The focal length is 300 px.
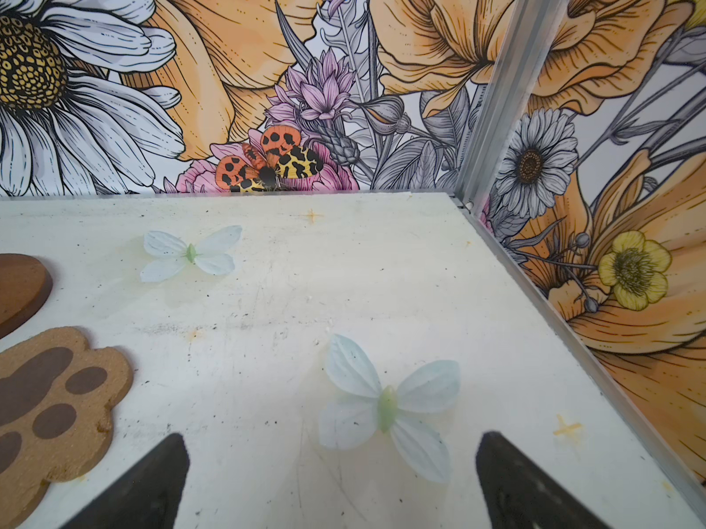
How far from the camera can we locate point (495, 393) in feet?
0.738

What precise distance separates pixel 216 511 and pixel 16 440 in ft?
0.423

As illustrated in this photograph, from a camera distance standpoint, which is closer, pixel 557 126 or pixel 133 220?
pixel 133 220

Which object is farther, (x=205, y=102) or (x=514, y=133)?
(x=514, y=133)

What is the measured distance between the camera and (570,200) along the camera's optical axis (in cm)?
34.7

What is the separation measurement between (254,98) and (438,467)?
1.328 ft

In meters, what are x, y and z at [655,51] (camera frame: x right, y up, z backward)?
(0.246, 0.163, -0.271)

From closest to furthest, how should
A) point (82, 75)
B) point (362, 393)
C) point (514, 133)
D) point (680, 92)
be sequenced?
point (362, 393) < point (680, 92) < point (82, 75) < point (514, 133)

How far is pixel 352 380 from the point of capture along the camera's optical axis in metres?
0.218

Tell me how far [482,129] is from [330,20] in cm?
24.3

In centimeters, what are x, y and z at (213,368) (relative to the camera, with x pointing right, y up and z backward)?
(-10.4, -7.3, -21.0)

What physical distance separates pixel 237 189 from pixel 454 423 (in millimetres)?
398

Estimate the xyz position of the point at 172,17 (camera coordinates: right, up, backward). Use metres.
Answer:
(-0.190, 0.242, -0.311)

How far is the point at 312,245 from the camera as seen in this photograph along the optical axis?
33.2cm

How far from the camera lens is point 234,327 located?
0.239 m

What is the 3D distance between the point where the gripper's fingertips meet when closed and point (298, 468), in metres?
0.103

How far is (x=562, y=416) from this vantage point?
0.218m

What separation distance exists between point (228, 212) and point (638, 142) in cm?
41.4

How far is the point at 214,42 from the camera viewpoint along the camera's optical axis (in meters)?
0.331

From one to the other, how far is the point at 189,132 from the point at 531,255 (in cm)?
46.7

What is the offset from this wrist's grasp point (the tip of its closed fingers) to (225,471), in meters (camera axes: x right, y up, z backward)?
(-0.068, -0.059, -0.074)

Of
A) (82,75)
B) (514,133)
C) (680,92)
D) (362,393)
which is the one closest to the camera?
(362,393)

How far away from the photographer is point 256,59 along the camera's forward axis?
0.349 metres

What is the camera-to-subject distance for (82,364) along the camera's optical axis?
19.4cm

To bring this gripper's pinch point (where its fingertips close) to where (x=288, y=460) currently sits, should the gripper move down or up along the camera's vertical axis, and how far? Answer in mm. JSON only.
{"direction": "down", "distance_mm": 57}

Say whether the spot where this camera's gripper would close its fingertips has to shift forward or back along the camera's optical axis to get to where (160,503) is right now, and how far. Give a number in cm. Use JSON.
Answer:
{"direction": "back", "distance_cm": 2.0}

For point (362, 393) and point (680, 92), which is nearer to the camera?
point (362, 393)
